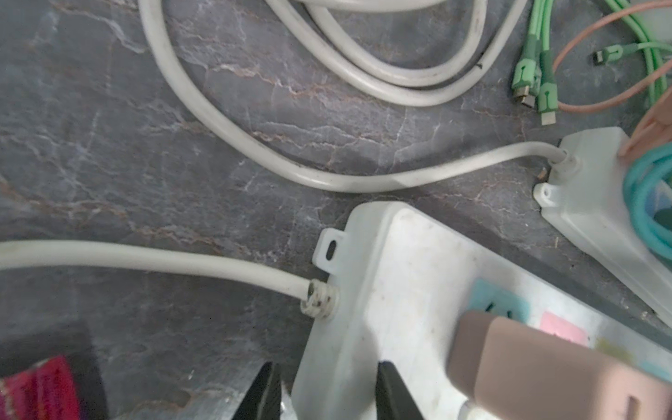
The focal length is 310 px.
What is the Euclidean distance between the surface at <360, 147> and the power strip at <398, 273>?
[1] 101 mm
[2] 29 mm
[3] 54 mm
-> 3
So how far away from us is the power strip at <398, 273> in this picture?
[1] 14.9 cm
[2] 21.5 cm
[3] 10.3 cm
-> 3
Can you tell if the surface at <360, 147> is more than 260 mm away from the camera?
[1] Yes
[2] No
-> 2
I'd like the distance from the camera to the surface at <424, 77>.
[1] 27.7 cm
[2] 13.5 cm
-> 2
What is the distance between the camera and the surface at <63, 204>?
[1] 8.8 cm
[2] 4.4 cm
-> 1
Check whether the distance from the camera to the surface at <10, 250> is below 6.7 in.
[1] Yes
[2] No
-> 1
